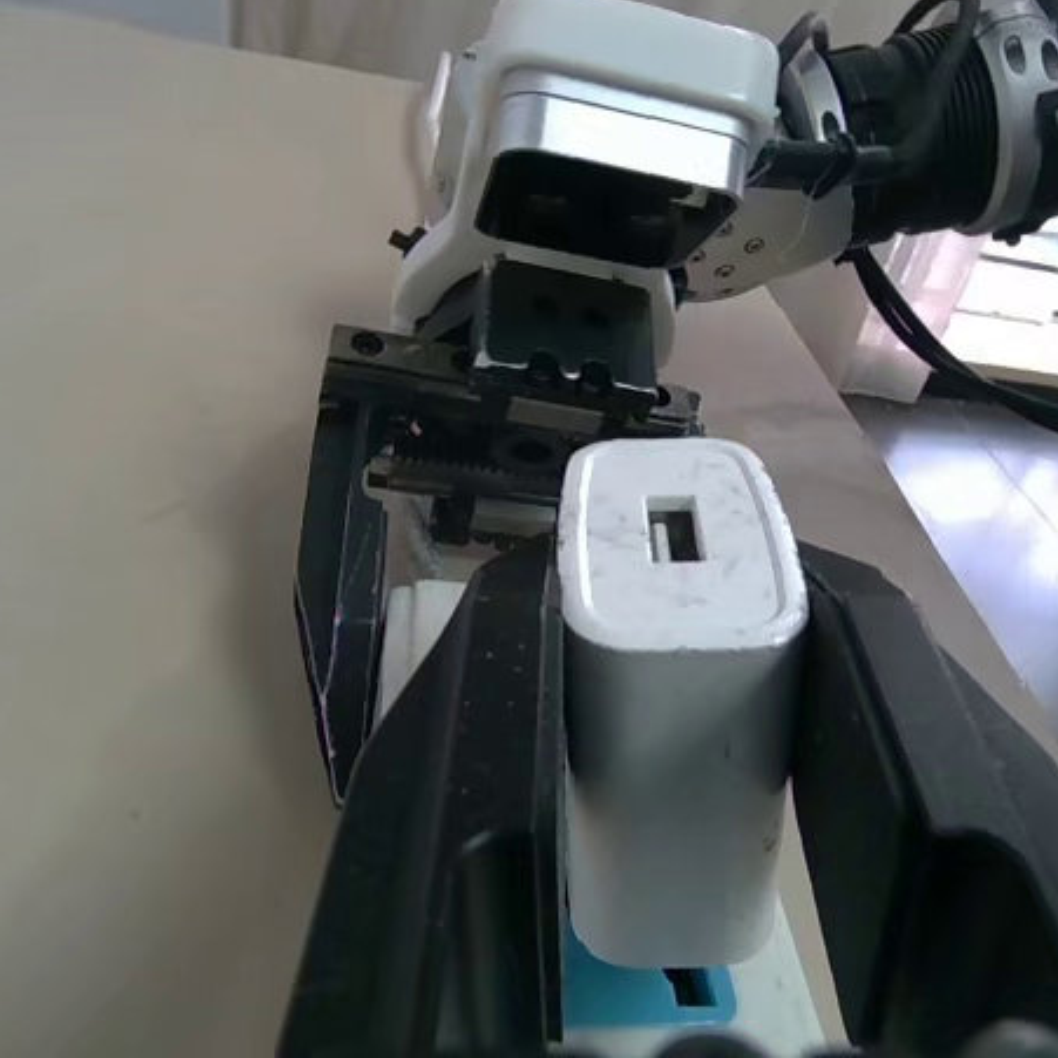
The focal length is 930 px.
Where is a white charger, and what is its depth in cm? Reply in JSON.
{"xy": [681, 582], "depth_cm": 8.4}
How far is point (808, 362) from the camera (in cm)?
35.6
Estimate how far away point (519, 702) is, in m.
0.069
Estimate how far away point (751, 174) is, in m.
0.159
